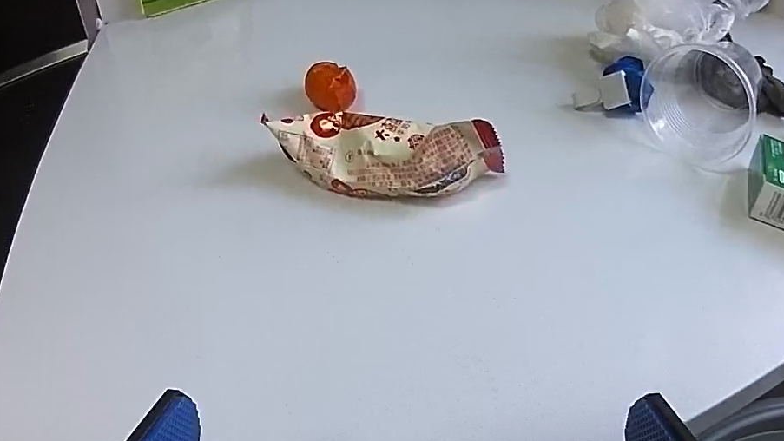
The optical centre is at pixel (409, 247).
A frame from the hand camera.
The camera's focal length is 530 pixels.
- Please provide the camera-relative position of the snack wrapper as an (x, y, z) triple in cm, using the convention x right, y up, z backward.
= (-1.2, 3.9, -25.2)
